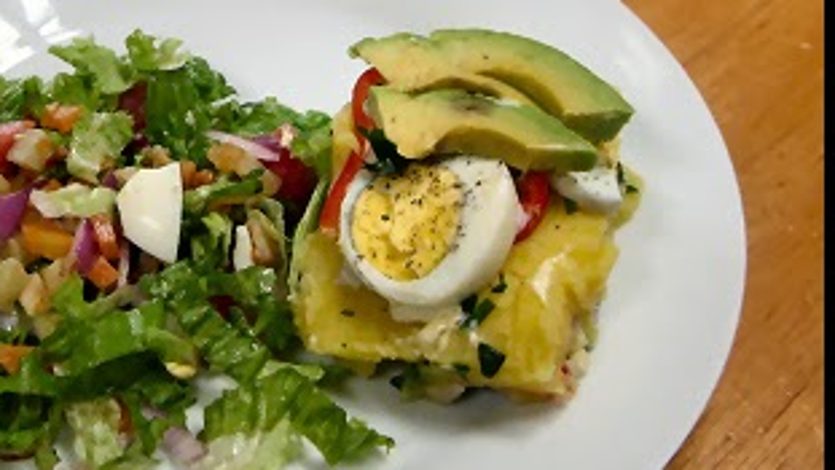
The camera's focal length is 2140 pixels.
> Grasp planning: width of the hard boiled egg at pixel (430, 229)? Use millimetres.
Around 38 mm.
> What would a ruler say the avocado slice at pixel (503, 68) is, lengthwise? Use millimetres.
Around 79 mm.
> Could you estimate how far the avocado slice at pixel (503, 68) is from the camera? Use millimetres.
Around 605 mm.
